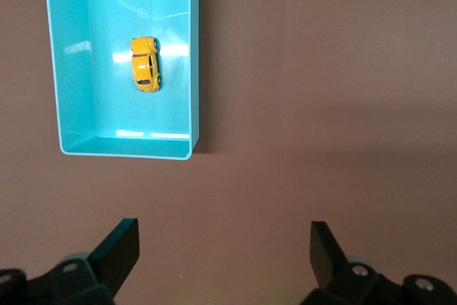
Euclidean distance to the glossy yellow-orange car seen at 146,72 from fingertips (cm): 45
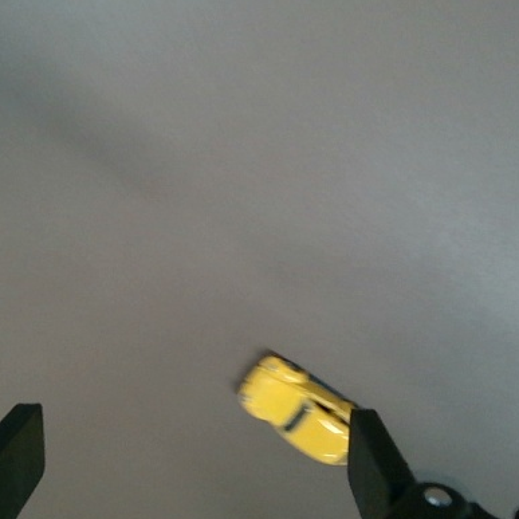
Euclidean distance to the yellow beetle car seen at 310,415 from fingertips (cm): 22
